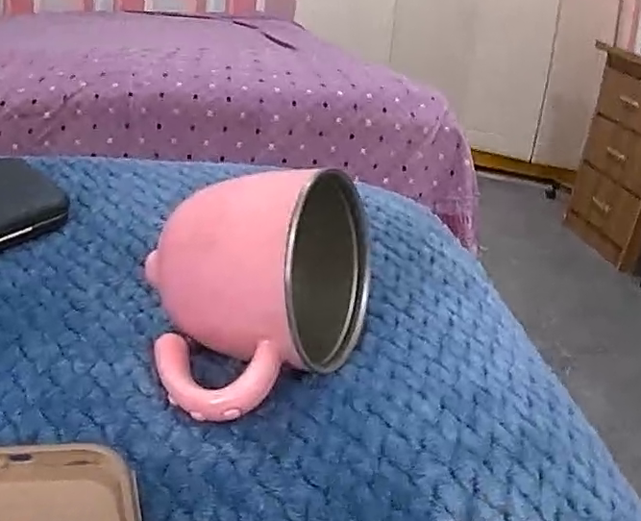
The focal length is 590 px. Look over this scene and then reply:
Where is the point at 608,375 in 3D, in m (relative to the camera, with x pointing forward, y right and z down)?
(1.304, 0.714, 0.242)

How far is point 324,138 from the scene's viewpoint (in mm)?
962

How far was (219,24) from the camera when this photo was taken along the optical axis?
5.938 feet

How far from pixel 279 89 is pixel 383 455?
0.82 m

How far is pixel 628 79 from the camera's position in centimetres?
188.5

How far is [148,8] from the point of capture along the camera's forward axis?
8.456 feet

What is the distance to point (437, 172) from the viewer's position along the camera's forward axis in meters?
1.02

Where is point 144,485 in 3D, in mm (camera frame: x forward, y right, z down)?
(168, -53, 70)

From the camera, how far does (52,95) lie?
83.4 centimetres

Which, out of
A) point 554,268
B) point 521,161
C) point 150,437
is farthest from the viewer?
point 521,161

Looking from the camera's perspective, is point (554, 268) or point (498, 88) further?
point (498, 88)

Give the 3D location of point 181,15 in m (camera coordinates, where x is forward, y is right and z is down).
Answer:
(2.279, -0.522, -1.033)

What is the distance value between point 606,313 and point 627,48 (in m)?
1.70

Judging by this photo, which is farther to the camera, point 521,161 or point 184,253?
point 521,161

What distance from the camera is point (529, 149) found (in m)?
2.68

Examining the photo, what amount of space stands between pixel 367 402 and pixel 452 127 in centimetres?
87.5

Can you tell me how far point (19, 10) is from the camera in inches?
94.21

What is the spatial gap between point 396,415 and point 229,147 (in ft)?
2.53

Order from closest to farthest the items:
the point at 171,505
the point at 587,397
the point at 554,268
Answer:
1. the point at 171,505
2. the point at 587,397
3. the point at 554,268

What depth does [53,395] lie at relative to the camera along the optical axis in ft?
0.64

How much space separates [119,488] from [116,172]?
248 millimetres

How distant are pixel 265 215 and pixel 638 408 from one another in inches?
51.38

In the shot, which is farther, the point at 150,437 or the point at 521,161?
the point at 521,161
